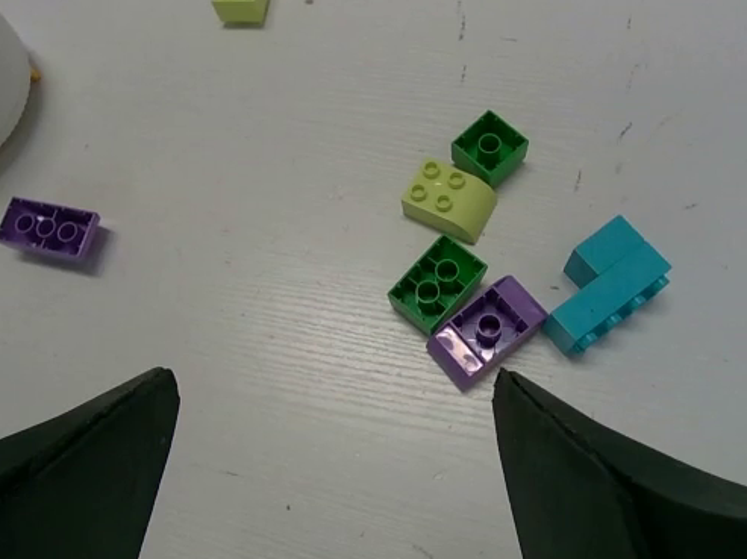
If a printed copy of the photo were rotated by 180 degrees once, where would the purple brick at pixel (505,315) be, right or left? Left.
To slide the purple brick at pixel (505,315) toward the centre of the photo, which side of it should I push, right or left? Right.
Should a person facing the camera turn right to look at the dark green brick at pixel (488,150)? No.
